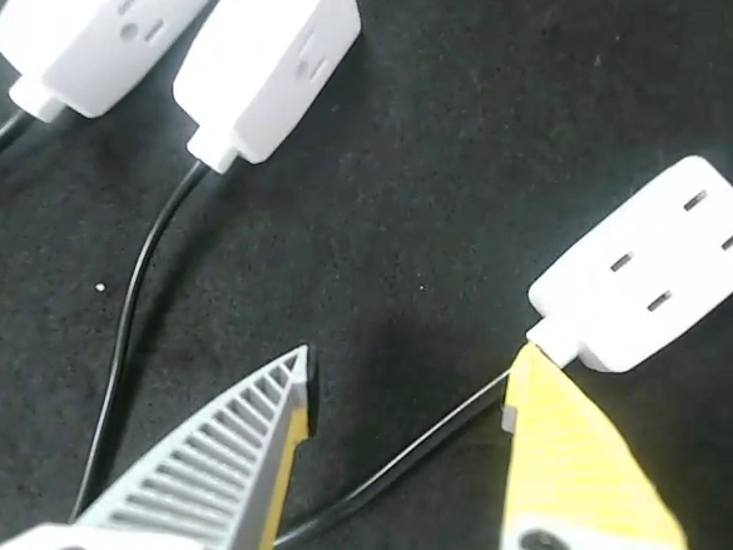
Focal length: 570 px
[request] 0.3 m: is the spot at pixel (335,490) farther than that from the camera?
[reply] No
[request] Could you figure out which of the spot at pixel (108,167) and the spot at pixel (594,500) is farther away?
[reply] spot at pixel (108,167)
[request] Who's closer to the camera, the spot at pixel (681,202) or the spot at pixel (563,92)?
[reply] spot at pixel (681,202)
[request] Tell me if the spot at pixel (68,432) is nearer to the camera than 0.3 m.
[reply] Yes
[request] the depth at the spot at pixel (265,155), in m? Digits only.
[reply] 0.15
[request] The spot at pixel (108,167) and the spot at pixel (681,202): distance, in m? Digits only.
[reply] 0.15
